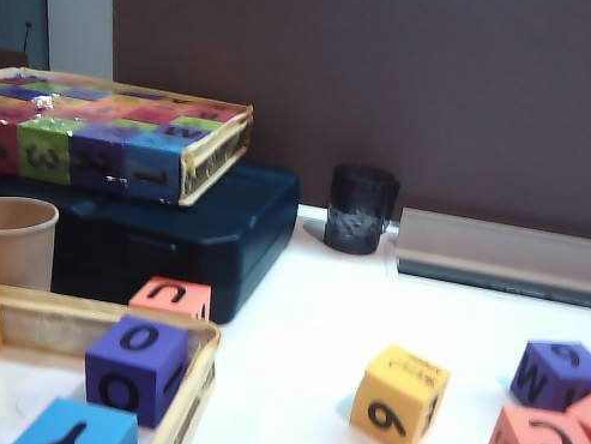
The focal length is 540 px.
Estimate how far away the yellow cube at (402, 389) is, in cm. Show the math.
Actual size ~ 6.7 cm
Endpoints: (377, 440), (418, 357)
Size in pixels = sqrt((418 - 377)**2 + (440 - 357)**2) = 93 px
Distance = focal length * actual size / size in pixels = 540 * 6.7 / 93 = 38.9 cm
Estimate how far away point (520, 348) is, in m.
0.55
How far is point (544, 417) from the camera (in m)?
0.36
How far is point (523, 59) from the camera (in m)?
0.66
